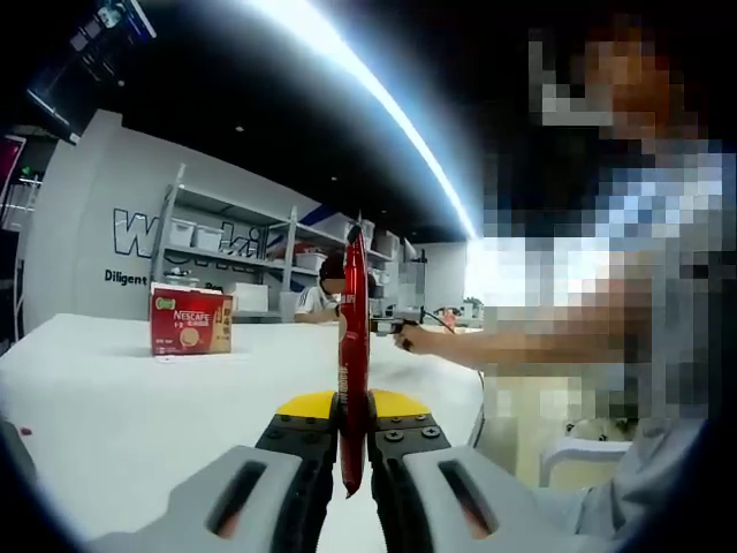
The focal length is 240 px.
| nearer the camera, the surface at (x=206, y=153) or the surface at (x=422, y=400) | The surface at (x=422, y=400). |
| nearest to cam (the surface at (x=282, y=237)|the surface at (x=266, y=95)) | The surface at (x=266, y=95). |
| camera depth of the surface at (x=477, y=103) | 1.73 m. |
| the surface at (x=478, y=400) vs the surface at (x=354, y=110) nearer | The surface at (x=478, y=400). |
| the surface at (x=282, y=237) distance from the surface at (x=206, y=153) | 1.66 m. |
